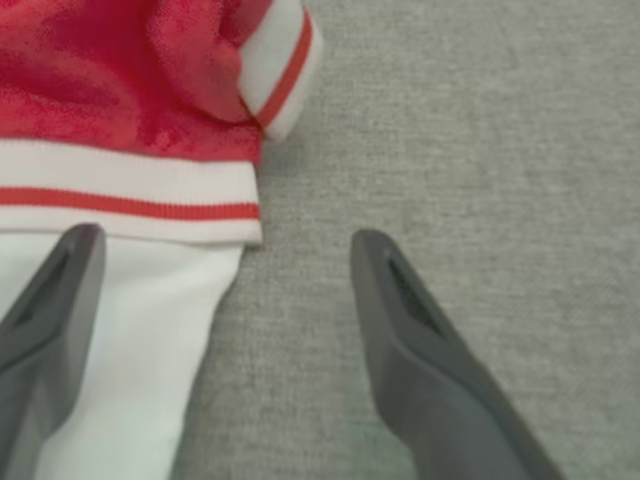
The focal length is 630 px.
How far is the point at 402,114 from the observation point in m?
0.151

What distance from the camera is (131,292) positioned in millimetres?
113

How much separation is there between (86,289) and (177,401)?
24 mm

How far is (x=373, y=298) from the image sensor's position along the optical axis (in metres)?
0.095

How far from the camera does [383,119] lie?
0.150 meters

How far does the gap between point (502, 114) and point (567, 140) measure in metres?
0.015

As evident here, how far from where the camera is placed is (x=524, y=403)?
0.362ft

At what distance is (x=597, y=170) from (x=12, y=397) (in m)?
0.122

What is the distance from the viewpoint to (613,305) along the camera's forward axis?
12.2 centimetres

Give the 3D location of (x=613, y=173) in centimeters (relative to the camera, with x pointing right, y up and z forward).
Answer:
(6.1, 1.4, 14.0)

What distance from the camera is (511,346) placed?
0.382ft

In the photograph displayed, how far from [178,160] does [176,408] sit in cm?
5.0

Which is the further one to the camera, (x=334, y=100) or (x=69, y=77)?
(x=334, y=100)

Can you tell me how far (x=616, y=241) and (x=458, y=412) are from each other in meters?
0.070

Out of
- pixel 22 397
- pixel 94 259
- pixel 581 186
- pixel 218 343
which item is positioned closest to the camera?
pixel 22 397

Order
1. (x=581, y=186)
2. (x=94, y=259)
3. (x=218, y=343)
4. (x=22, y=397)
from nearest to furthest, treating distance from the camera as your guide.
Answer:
1. (x=22, y=397)
2. (x=94, y=259)
3. (x=218, y=343)
4. (x=581, y=186)

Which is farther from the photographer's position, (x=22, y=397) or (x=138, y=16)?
(x=138, y=16)

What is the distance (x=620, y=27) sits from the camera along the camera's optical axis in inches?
6.80

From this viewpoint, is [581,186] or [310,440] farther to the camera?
[581,186]

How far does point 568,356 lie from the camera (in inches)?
4.56

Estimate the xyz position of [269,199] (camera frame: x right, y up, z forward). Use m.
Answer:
(-0.011, 0.009, 0.135)

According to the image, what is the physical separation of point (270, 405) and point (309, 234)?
36 mm

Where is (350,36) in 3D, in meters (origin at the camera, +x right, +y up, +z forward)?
(0.008, 0.055, 0.170)
